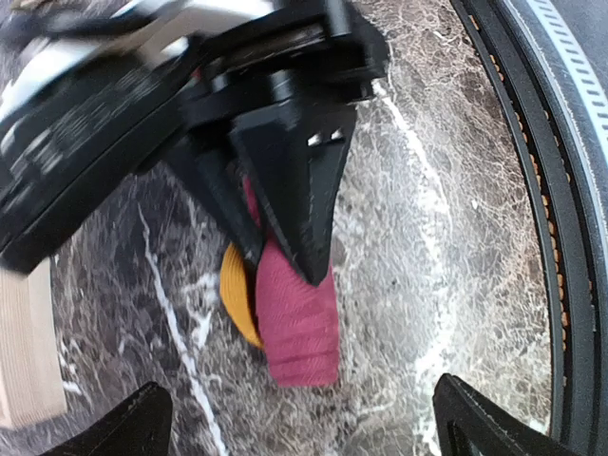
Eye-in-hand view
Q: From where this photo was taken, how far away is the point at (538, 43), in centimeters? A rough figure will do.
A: Maybe 19 cm.
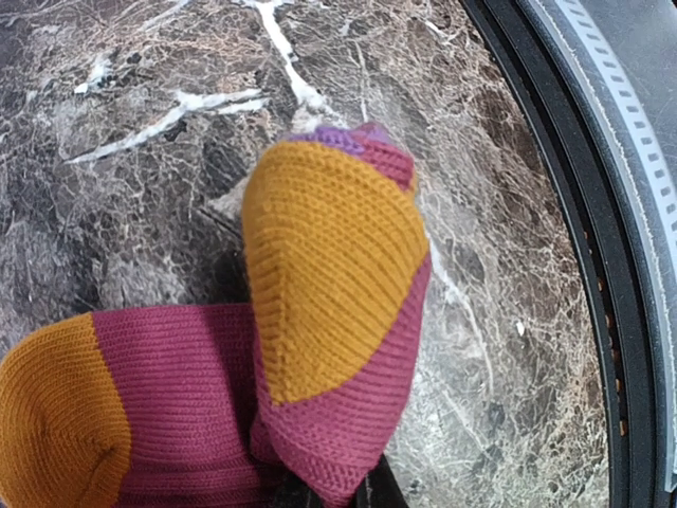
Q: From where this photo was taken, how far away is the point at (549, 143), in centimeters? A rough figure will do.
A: Maybe 14 cm.
